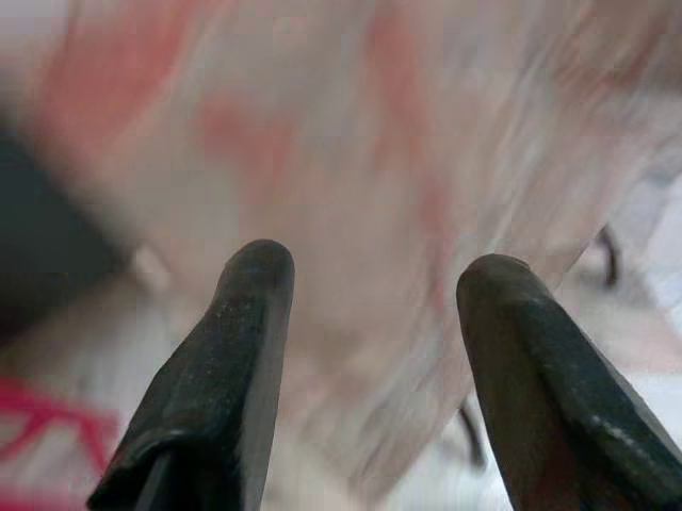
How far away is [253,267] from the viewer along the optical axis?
8.6 cm

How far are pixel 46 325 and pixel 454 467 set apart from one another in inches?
31.89

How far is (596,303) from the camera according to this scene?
89.5cm

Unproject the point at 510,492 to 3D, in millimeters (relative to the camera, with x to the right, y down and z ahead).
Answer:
(27, 39, 70)

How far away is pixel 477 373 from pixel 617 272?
1.020m

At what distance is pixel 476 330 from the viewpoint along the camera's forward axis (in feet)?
0.296

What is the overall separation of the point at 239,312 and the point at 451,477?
77.9 cm

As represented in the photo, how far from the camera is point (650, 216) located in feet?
3.303

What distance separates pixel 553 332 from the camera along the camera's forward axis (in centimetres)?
6.8

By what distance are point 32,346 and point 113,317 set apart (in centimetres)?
16.2

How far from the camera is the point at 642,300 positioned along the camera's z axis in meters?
0.883

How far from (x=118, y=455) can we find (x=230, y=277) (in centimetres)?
3.4

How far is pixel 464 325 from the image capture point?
0.331 ft

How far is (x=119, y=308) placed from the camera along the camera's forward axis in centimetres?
85.4

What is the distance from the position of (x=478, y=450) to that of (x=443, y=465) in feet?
0.214

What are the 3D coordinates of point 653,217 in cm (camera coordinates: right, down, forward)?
(72.8, -7.7, 100.3)

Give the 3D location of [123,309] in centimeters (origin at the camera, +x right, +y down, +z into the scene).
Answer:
(-43.3, 11.6, 85.4)

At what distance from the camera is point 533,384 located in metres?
0.063
